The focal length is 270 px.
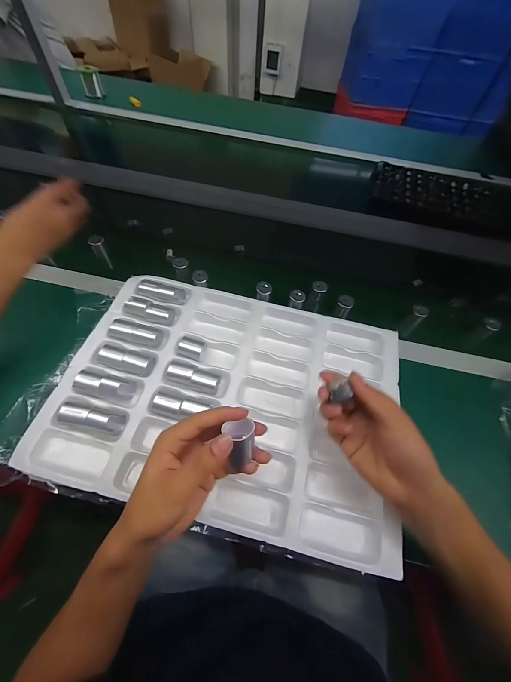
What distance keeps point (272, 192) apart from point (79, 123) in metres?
1.428

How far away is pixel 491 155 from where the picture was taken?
100.6cm

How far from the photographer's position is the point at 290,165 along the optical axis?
198.0 cm

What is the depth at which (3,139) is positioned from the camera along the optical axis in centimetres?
124.8

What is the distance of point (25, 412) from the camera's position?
38.4 cm

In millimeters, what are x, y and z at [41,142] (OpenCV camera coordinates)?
(-1060, -983, 1332)

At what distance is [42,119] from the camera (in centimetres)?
121.6

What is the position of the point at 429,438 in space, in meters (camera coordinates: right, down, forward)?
(0.322, 0.181, 0.499)

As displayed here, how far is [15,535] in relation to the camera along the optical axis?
0.763 metres

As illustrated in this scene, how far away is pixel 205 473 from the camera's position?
0.227 m

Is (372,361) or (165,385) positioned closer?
(165,385)

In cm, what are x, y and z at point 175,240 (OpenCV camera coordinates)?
(-19.9, -24.9, 66.6)

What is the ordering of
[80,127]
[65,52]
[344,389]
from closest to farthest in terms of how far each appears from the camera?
[344,389]
[80,127]
[65,52]

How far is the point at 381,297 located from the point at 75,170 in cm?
155.1

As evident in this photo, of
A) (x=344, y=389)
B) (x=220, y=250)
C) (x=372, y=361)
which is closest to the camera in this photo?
(x=344, y=389)

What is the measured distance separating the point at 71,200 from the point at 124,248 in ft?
0.702

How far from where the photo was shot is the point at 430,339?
0.646 meters

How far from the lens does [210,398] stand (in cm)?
36.4

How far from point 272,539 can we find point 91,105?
1381 millimetres

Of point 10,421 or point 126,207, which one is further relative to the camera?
point 126,207

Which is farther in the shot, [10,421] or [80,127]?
[80,127]

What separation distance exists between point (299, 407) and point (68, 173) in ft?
5.544

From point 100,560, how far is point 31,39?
1270mm
